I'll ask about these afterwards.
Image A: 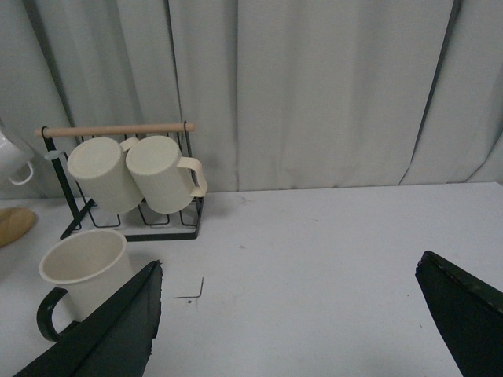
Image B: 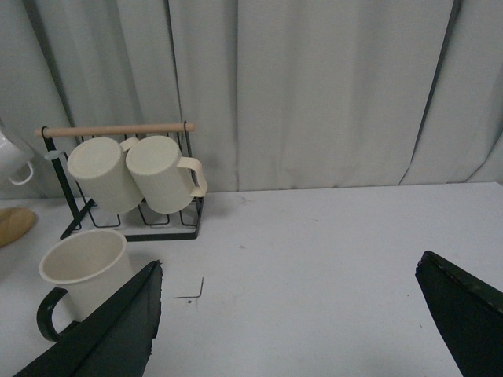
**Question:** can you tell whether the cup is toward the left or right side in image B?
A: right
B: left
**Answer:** B

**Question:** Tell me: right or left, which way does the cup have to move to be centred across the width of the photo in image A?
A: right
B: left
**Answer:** A

